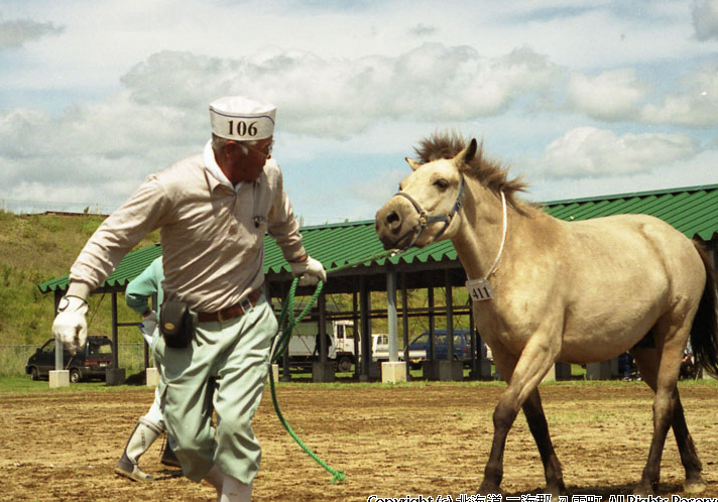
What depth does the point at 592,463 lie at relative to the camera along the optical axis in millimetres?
9246

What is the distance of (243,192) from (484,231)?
2.68 meters

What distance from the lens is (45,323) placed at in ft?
186

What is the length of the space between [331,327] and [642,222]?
4337 cm

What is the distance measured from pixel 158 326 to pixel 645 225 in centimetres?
462

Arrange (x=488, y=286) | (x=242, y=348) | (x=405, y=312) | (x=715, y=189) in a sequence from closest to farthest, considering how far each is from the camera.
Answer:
1. (x=242, y=348)
2. (x=488, y=286)
3. (x=715, y=189)
4. (x=405, y=312)

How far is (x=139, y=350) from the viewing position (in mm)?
48410

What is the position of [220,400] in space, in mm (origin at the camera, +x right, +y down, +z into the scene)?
(-700, 756, 4927)

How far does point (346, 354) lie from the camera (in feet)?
155

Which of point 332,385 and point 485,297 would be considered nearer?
point 485,297

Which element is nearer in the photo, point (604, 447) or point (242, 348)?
point (242, 348)

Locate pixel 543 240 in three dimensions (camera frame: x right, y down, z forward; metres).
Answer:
(1.39, -0.08, 7.38)

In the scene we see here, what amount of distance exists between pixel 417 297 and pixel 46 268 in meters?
26.7

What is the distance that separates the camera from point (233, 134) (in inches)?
197

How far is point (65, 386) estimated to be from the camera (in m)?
34.9

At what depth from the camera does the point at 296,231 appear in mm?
5767

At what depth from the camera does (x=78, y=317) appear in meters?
4.53

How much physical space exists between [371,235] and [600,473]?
24082 millimetres

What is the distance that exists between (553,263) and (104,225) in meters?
3.62

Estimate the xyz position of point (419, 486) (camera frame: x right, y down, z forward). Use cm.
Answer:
(49, 192, 797)

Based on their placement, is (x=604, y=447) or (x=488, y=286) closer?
(x=488, y=286)

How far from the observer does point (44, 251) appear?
230 ft

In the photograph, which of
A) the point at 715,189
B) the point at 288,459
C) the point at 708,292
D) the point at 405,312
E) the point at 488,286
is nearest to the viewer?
the point at 488,286
